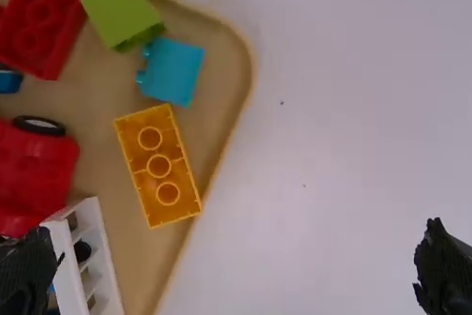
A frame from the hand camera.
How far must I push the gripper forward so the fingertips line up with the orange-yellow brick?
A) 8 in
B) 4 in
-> B)
